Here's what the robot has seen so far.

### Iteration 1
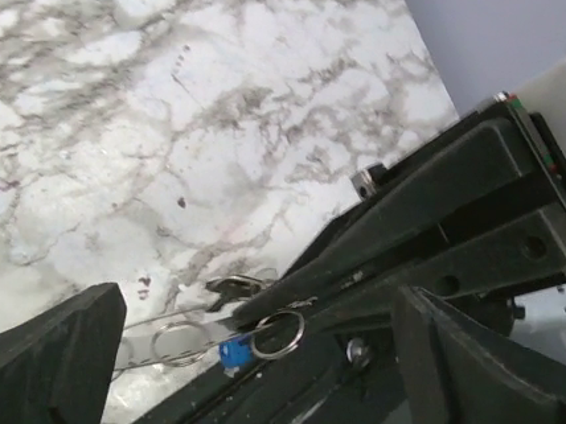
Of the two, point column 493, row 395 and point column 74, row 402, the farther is point column 74, row 402.
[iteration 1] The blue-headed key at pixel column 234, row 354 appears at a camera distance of 20.1 cm.

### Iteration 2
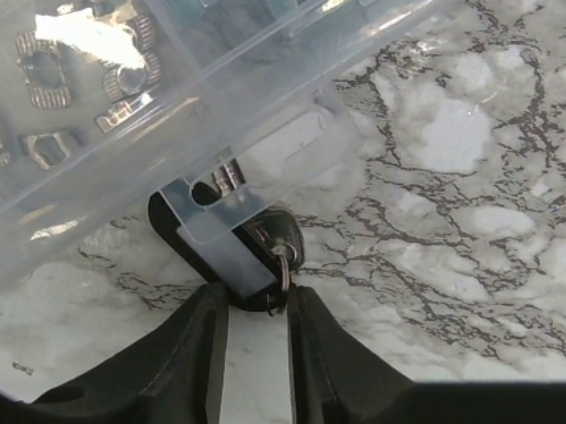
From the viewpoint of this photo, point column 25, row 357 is 15.2 cm away.

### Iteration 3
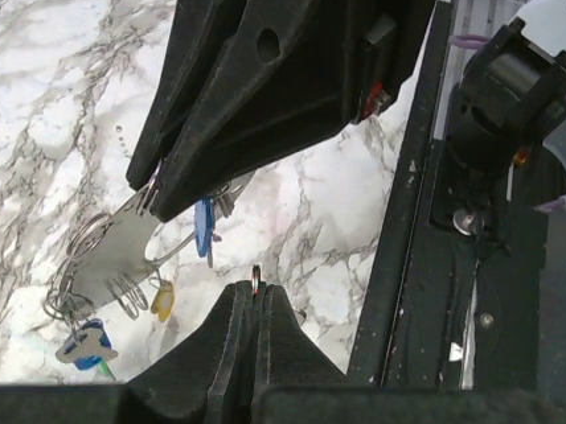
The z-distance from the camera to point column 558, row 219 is 51.5 cm.
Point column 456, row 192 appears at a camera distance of 51.3 cm.
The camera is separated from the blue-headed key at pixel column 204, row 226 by 21.7 cm.
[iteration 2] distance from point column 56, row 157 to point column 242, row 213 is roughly 5.0 cm
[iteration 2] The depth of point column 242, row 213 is 14.6 cm.
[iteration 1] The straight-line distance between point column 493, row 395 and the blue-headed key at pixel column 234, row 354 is 13.2 cm.
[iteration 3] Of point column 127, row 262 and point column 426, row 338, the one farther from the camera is point column 426, row 338.
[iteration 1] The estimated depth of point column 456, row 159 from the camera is 17.9 cm.
